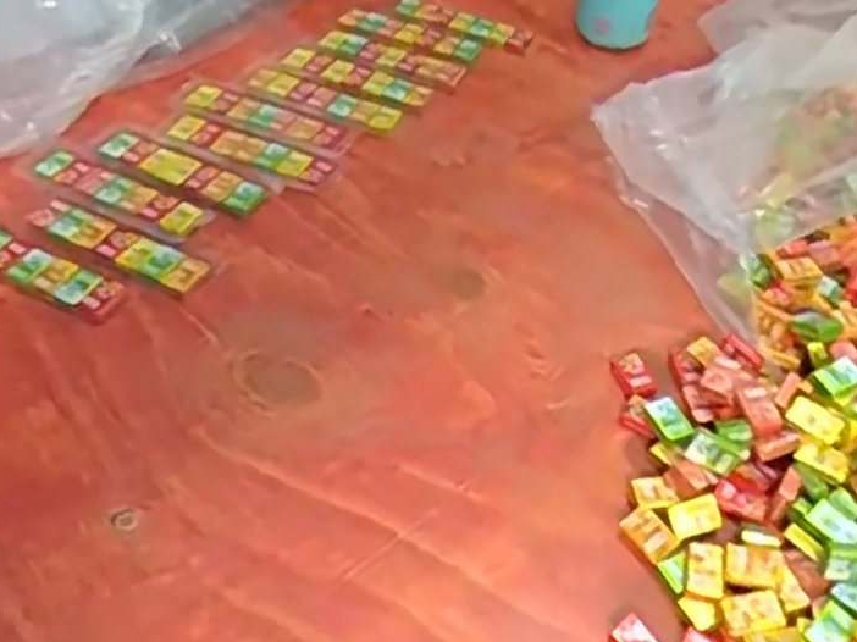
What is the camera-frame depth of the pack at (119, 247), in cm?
54.1
